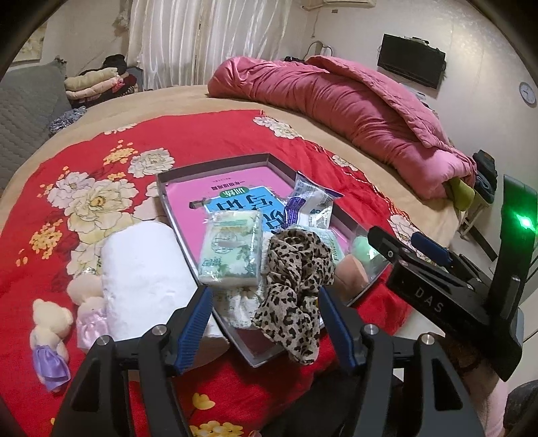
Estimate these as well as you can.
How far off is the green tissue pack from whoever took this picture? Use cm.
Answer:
17.9
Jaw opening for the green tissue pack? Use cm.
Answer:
5.6
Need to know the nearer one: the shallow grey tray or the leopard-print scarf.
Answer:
leopard-print scarf
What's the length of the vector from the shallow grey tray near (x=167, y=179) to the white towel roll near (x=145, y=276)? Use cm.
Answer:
21.9
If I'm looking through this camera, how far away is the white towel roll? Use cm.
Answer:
13.2
